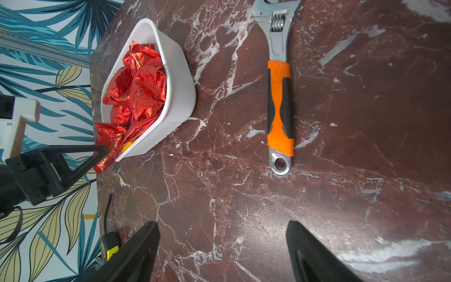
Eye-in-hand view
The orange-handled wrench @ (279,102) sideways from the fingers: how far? right by 6.2 cm
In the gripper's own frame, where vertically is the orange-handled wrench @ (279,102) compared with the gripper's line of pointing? up by 4.4 cm
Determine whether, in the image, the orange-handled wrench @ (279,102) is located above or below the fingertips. above
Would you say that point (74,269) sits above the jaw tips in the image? no
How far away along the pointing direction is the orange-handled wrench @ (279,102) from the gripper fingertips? 10.9 cm
